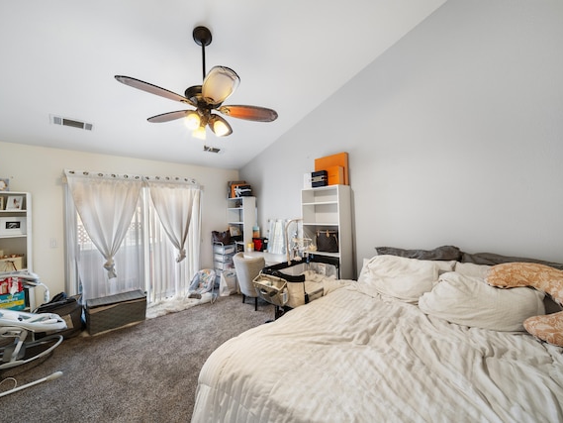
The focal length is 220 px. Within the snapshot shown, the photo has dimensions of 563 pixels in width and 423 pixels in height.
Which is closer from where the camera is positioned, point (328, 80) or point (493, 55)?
point (493, 55)

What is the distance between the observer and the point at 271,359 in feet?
3.58

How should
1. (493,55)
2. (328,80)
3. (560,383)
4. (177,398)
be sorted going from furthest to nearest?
(328,80) → (493,55) → (177,398) → (560,383)

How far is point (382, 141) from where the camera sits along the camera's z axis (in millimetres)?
2576

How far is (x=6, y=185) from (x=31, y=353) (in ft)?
6.10

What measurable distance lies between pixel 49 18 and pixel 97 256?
8.92ft

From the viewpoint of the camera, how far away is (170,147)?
327 cm

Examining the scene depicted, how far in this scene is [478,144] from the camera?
199 centimetres

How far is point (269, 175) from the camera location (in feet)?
13.0

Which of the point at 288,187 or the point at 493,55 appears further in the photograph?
the point at 288,187

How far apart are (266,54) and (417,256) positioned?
248cm

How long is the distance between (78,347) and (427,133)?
431cm

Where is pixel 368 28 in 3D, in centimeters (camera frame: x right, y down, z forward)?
(83, -177, 213)

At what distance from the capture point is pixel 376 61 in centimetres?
257

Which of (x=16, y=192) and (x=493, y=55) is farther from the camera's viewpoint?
(x=16, y=192)

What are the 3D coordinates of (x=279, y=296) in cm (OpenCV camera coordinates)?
(-2, 73, 186)

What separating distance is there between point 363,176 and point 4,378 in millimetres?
4026

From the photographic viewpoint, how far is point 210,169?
4.23 m

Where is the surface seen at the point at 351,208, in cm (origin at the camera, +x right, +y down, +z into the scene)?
(91, -4, 288)

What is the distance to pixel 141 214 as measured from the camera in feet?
11.0

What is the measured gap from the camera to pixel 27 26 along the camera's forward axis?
59.4 inches

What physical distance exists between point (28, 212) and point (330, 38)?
12.7ft

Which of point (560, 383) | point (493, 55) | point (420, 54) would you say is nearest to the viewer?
point (560, 383)
